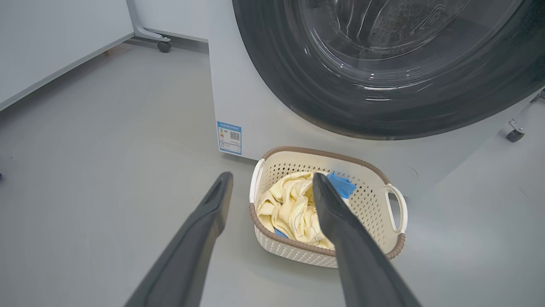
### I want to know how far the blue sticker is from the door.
356 mm.

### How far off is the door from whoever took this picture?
367 mm.

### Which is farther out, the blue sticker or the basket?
The blue sticker.

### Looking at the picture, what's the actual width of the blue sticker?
64 mm.

